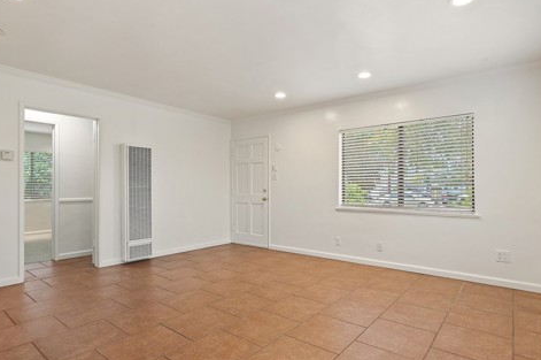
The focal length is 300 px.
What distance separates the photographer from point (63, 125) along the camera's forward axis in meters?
5.44

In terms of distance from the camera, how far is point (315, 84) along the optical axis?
4.00 metres

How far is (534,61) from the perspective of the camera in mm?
3043

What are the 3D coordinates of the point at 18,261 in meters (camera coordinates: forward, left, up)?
(3.87, 2.98, -0.98)

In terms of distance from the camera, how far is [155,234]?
5.13 m

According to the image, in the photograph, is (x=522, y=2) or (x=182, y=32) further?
(x=182, y=32)

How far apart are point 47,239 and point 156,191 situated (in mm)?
3590

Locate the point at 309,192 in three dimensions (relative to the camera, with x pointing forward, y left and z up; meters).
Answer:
(5.04, -0.68, -0.22)

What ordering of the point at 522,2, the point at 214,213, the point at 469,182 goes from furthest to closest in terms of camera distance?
1. the point at 214,213
2. the point at 469,182
3. the point at 522,2

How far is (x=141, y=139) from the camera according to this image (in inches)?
196

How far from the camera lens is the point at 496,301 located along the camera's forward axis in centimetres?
280

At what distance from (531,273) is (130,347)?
12.9 feet

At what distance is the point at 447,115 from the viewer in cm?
362

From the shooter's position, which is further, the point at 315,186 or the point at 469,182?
the point at 315,186

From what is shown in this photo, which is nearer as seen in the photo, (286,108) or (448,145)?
(448,145)

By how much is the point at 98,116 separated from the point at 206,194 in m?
2.18

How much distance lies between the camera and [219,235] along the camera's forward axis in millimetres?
6124

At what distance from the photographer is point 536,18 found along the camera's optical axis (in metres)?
2.30

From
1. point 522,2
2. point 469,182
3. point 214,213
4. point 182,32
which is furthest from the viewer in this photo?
point 214,213

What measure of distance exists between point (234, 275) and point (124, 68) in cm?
282

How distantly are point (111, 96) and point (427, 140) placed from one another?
4.49m

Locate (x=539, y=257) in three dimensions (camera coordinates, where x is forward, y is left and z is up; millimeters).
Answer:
(3001, -2905, -830)

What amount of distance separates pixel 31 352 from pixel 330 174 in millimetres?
3884
